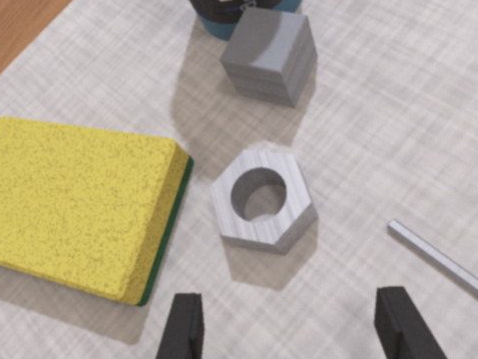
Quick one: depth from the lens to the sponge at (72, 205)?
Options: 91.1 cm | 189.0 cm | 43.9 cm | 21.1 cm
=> 21.1 cm
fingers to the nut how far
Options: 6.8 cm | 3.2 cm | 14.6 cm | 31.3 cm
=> 6.8 cm
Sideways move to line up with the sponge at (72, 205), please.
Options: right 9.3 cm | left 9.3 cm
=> left 9.3 cm
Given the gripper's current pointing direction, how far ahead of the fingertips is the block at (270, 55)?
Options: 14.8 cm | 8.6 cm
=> 8.6 cm
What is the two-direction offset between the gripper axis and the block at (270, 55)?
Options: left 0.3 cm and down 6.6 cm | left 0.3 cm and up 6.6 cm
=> left 0.3 cm and up 6.6 cm
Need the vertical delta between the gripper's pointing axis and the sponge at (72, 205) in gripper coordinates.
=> up 0.1 cm
